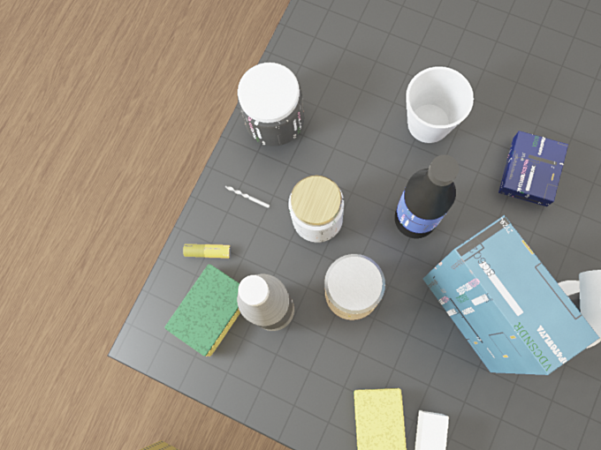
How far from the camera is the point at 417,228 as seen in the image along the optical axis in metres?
0.822

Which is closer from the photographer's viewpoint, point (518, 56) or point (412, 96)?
point (412, 96)

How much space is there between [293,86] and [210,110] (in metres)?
0.902

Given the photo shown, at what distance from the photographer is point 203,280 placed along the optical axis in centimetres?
84.6

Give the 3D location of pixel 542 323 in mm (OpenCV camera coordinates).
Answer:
(242, 99, 630)

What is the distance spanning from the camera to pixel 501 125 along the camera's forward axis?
91.6 centimetres

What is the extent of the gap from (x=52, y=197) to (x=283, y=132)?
1016mm

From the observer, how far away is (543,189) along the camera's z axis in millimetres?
862

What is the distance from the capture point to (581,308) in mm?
715

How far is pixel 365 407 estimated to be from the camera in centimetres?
81.1

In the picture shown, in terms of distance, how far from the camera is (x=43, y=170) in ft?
5.514

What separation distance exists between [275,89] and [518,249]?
38.0cm

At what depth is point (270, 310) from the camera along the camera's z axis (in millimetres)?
707

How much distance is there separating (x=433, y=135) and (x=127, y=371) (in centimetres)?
104.4

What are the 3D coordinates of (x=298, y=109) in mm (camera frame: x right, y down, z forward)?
(-3, -157, 849)

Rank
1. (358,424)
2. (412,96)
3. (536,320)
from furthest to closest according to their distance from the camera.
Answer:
(412,96) → (358,424) → (536,320)

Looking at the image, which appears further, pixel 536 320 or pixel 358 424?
pixel 358 424

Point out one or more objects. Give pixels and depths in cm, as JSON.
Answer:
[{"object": "jar", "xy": [271, 104], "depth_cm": 83.0}, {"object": "sponge", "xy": [380, 427], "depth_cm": 80.5}, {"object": "bottle", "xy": [265, 302], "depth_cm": 67.0}, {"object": "box", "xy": [509, 303], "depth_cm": 63.6}]
